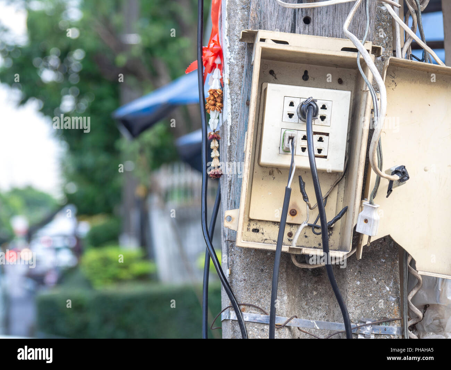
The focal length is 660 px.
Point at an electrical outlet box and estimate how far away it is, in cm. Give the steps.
Location: (285, 123)
Endpoints: (288, 252), (314, 37)
Size in pixels = sqrt((314 - 288)**2 + (252 - 37)**2) = 217 px
Real size ~ 32.0 cm
Depth = focal length * real size / size in pixels = 660 * 32.0 / 217 = 97.3 cm
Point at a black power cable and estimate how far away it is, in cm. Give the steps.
Location: (324, 217)
Endpoints: (306, 101), (349, 338)
Size in pixels = sqrt((349 - 306)**2 + (338 - 101)**2) = 241 px
Real size ~ 33.2 cm
Depth = focal length * real size / size in pixels = 660 * 33.2 / 241 = 90.9 cm
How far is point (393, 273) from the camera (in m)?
1.026
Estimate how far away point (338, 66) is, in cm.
99.4
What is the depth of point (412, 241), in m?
0.995
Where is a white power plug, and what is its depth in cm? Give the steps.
Location: (368, 220)
Endpoints: (365, 234), (371, 204)
Size in pixels = sqrt((371 - 365)**2 + (234 - 204)**2) = 31 px
Real size ~ 4.3 cm
Depth = focal length * real size / size in pixels = 660 * 4.3 / 31 = 91.5 cm
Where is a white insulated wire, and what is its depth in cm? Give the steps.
Location: (293, 164)
Endpoints: (290, 187), (291, 138)
Size in pixels = sqrt((291 - 290)**2 + (187 - 138)**2) = 49 px
Real size ~ 6.8 cm
Depth = focal length * real size / size in pixels = 660 * 6.8 / 49 = 91.6 cm
